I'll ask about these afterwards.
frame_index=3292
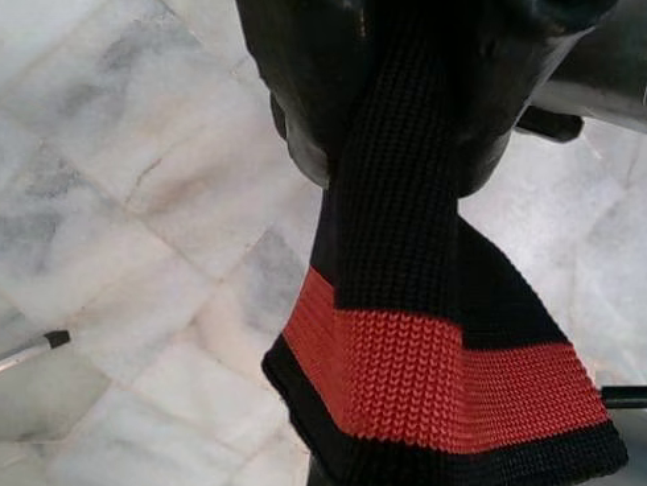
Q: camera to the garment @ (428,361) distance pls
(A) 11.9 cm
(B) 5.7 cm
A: (B)
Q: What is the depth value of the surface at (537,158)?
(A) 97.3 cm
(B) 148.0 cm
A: (A)
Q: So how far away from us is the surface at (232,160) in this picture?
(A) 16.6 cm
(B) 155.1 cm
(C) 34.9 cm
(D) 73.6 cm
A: (D)
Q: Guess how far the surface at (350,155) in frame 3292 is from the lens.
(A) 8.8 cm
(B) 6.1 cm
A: (B)
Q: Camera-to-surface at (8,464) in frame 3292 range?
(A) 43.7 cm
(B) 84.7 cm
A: (B)
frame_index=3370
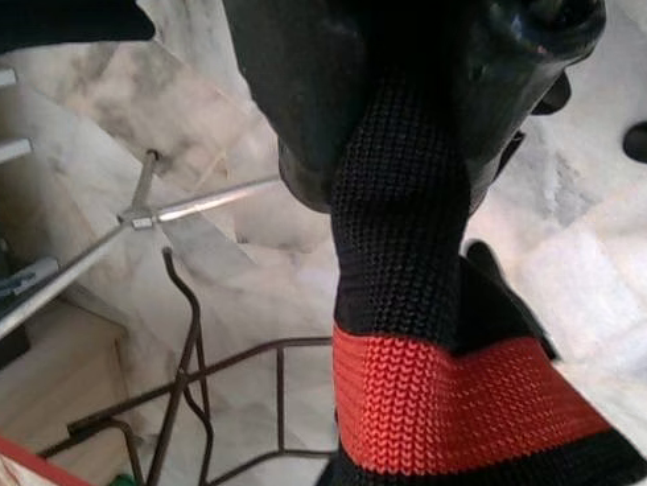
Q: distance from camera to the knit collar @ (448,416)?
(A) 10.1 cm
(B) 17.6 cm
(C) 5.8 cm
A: (C)
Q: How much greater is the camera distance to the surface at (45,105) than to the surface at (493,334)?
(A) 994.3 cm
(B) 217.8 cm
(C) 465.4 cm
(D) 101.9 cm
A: (D)
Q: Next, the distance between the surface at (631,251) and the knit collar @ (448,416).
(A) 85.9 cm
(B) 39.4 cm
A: (A)
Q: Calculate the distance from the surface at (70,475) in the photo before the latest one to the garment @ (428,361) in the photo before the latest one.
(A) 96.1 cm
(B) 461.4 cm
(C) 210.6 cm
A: (A)
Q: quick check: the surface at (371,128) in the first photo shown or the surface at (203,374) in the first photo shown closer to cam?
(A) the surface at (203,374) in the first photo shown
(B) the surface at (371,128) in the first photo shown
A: (B)
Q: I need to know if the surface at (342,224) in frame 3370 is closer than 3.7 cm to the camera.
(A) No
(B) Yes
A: (A)
